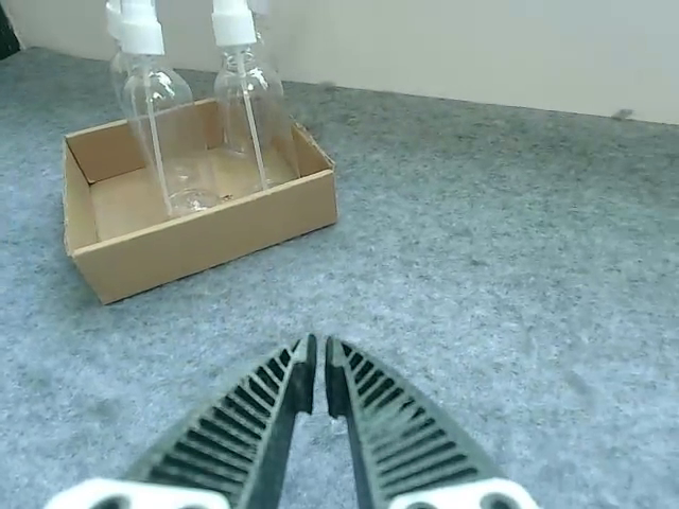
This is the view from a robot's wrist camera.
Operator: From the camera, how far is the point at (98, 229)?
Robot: The point at (98, 229) sits about 12.8 inches away.
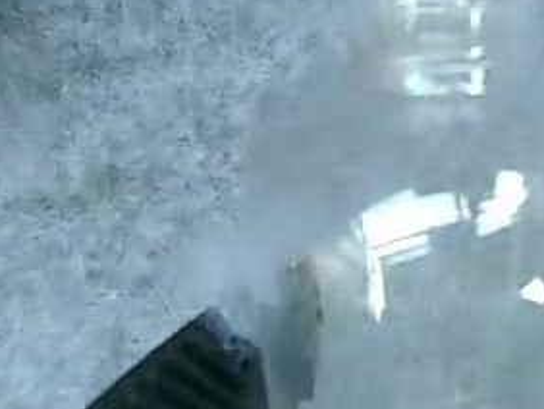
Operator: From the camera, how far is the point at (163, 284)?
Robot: The point at (163, 284) sits about 7.4 inches away.
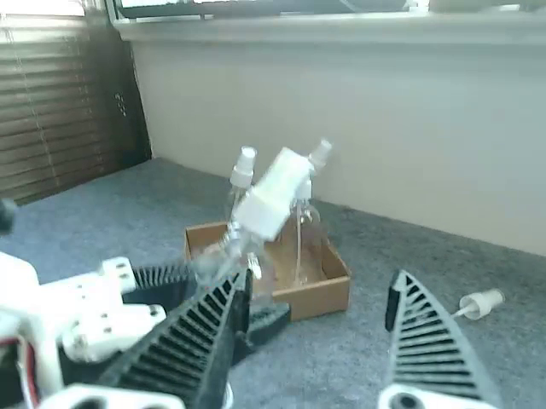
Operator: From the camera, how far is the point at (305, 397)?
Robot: The point at (305, 397) sits about 11.9 inches away.
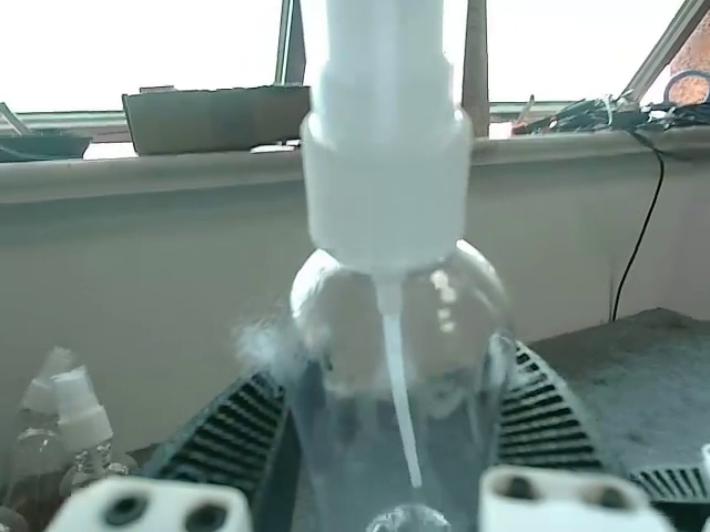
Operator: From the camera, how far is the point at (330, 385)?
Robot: The point at (330, 385) sits about 3.4 inches away.
